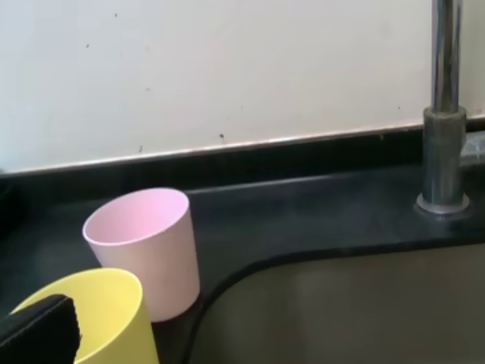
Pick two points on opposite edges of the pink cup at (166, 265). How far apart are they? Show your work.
Physical span ~ 10.2 cm
Edges: (122, 196), (191, 304)
Span in pixels = sqrt((191 - 122)**2 + (304 - 196)**2) = 128 px
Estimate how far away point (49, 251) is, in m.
0.445
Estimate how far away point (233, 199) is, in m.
0.489
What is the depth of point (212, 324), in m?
0.330
